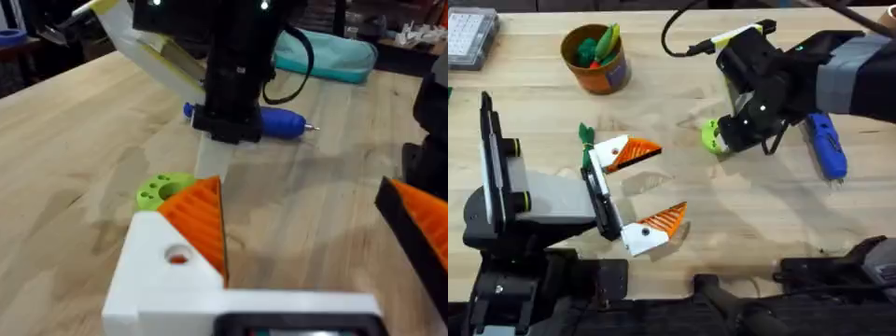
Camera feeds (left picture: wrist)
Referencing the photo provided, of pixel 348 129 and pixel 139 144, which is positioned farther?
pixel 348 129

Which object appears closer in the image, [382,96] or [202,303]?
[202,303]

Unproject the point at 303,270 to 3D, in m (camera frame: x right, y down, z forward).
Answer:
(0.081, 0.106, 0.348)

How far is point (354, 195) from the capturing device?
0.454 m

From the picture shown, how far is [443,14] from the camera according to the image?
1.458m

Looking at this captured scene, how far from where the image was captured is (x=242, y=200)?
43.3 centimetres

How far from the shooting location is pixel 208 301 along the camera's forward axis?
88 mm

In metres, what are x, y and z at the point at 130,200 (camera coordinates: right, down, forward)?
(-0.115, 0.040, 0.420)

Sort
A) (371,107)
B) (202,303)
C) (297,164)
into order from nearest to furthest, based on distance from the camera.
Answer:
1. (202,303)
2. (297,164)
3. (371,107)

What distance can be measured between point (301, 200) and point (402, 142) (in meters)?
0.264

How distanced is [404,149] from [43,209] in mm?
530

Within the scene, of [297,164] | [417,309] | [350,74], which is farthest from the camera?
[350,74]

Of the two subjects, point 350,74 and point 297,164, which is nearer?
point 297,164

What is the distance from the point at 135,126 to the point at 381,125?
0.440 m

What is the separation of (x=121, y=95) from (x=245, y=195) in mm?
370

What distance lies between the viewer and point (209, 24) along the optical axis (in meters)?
0.276

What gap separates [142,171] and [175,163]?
4.9 centimetres

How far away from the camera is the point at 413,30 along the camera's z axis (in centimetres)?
125.8

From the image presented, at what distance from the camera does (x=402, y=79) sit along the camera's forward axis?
84.0 cm

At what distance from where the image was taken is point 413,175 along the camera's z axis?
1.475 ft

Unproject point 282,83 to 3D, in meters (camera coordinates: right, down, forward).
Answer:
(0.131, -0.190, 0.768)

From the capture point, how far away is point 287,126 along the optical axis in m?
0.543

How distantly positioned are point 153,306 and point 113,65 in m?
0.815
